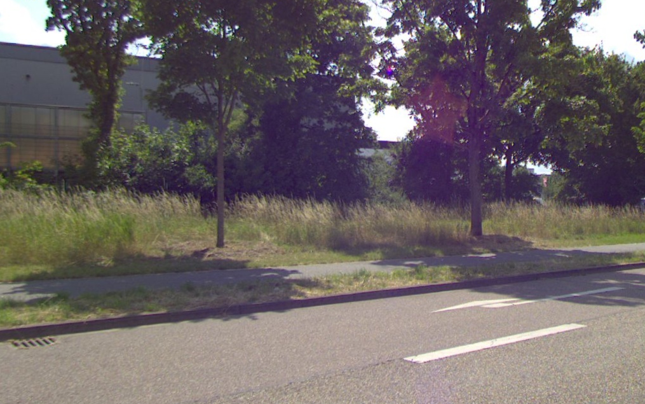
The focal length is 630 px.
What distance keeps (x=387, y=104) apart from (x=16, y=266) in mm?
14773

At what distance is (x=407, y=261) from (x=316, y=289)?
455 centimetres

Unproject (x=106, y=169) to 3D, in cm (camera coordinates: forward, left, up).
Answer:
(2701, 877, 128)

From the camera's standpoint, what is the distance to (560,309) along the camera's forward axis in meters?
9.07

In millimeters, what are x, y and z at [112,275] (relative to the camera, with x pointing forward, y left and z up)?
(11506, 3643, -1239)

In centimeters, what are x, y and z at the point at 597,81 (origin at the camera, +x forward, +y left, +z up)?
(3649, -1655, 694)

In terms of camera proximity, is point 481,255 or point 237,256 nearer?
point 237,256

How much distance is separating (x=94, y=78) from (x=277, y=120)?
805 centimetres

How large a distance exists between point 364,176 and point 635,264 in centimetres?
1854

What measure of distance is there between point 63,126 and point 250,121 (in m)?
9.52

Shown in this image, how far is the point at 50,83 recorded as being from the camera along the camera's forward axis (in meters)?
38.1

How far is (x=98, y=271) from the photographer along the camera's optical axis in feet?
37.7

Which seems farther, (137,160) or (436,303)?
(137,160)

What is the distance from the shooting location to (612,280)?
12.5m

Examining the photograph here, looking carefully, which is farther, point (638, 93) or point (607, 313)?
point (638, 93)

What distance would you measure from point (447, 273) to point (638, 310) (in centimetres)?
401

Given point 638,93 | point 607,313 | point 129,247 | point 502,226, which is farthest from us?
point 638,93

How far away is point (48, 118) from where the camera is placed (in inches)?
1270

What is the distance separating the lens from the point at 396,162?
1508 inches

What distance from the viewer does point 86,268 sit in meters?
11.9

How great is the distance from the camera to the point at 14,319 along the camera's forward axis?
7574 mm

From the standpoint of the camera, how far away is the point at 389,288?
34.5 ft

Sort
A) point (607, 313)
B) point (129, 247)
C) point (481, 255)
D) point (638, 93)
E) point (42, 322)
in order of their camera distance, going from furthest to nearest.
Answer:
point (638, 93), point (481, 255), point (129, 247), point (607, 313), point (42, 322)
